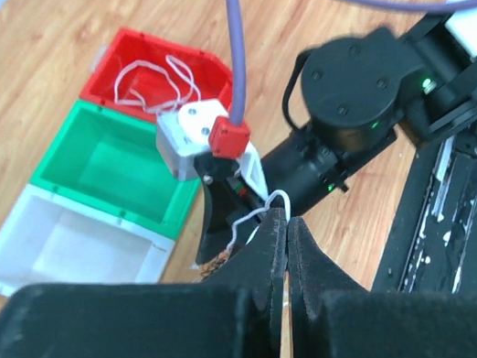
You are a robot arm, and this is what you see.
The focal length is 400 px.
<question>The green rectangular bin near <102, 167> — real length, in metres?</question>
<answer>It comes to about 0.183 m.</answer>
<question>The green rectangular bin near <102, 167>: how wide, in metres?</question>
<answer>Around 0.119 m across.</answer>
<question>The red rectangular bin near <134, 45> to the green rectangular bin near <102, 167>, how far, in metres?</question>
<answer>About 0.177 m apart.</answer>
